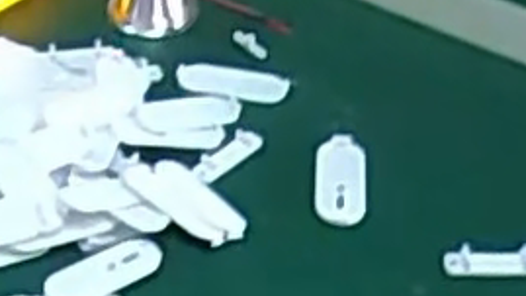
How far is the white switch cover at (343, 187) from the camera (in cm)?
50.7
